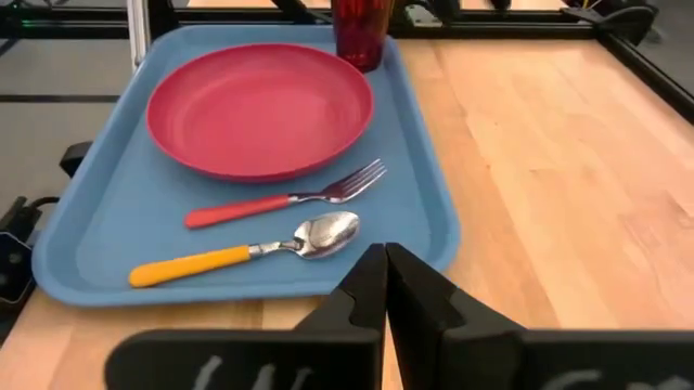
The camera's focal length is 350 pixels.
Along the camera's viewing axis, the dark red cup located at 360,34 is 455 millimeters out.
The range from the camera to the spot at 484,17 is 606 millimeters.
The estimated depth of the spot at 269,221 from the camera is 323 millimeters.
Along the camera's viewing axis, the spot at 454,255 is 285 millimeters out.
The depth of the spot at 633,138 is 428 millimeters.
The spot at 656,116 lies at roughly 458 millimeters from the camera.
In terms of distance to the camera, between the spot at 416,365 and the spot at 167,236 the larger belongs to the spot at 167,236.
